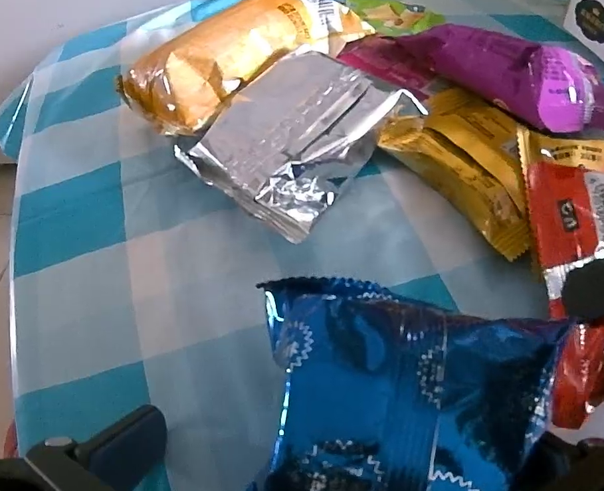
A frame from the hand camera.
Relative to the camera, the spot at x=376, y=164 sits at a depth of 215 millimeters.
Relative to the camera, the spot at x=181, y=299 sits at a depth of 176 millimeters.
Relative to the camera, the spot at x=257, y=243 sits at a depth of 190 millimeters.
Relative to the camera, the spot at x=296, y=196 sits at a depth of 175 millimeters.
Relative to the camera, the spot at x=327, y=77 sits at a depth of 198 millimeters.
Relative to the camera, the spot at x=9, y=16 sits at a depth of 445 millimeters.
